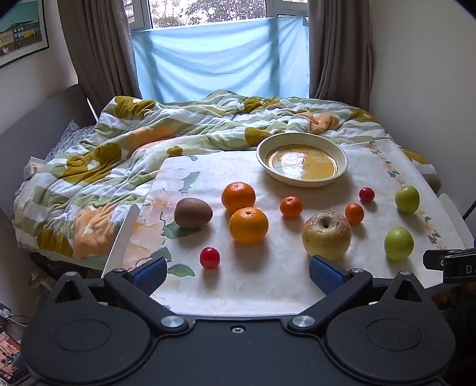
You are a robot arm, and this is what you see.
Query: In terms of actual physical length, which is longer, the kiwi at (192, 212) or the cherry tomato at (208, 256)?
Result: kiwi
Query: Toward which side of the frame must the bowl at (275, 141) be moved to get to the kiwi at (192, 212)? Say left or right.
Result: left
Query: Is the orange at (248, 223) too wide to be grasped by fingers that can open only to 4 inches?
Result: no
Query: Does moving the kiwi at (192, 212) to where the bowl at (275, 141) is mean moving it farther from the camera or closer to the camera?
Result: farther
Query: Does the orange at (248, 223) need to move down or up in the image so that it reaches the bowl at (275, 141)?
Result: up
Query: Which direction in the image, down or up, should the kiwi at (192, 212) be moved toward the bowl at (275, 141)?
Result: up
